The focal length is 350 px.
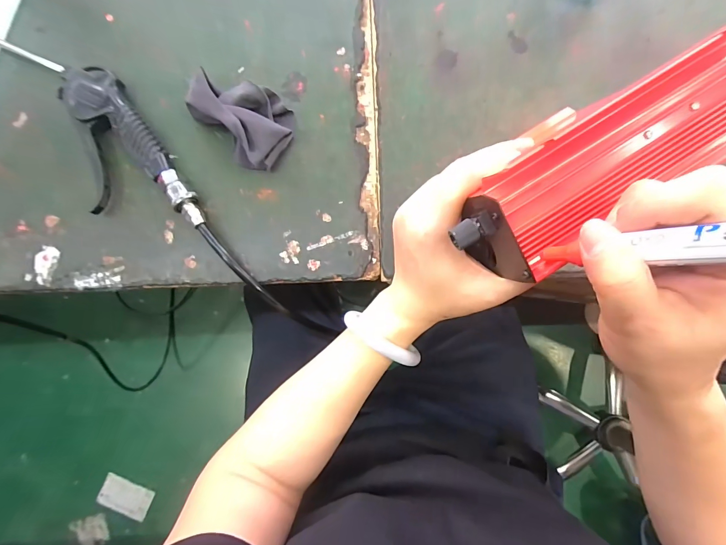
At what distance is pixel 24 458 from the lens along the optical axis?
0.912 metres

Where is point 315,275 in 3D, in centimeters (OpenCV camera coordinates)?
(-4.3, 0.3, 33.3)

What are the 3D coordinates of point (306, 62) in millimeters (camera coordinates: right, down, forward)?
(-54, -202, 348)

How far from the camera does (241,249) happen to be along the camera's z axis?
1.106 feet

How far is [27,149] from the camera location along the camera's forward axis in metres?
0.332

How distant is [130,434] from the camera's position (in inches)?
39.40

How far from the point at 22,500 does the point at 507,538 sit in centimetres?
124.2

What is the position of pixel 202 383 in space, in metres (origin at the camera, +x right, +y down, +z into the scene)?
(-0.479, 0.334, 1.076)

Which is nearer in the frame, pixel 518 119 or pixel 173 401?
pixel 518 119

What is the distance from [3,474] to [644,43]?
4.791 ft

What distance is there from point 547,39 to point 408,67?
0.140 m

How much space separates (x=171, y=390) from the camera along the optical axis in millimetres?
1023

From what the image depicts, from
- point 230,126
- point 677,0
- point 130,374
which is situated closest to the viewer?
point 230,126

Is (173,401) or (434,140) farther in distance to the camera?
(173,401)

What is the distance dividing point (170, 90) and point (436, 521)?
1.352ft

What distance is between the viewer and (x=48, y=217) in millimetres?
332

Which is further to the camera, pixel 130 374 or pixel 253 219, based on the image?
pixel 130 374

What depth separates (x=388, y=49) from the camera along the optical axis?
1.141 feet

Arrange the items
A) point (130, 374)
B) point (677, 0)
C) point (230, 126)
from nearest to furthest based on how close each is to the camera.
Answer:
point (230, 126) < point (677, 0) < point (130, 374)

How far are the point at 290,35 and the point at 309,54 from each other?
29 mm

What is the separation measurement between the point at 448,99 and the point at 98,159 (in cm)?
32.7

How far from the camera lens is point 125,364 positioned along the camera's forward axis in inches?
37.72

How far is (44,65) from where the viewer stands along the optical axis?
33.8cm
